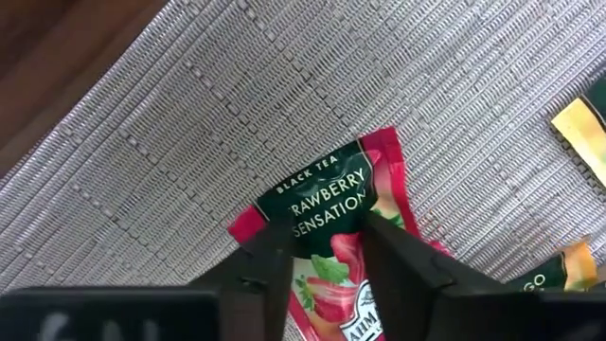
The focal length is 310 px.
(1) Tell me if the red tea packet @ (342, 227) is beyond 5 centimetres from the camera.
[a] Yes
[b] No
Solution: [a]
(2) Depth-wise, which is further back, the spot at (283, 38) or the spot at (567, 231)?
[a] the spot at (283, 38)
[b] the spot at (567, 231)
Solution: [b]
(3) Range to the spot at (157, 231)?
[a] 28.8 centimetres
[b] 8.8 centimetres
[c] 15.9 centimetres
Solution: [b]
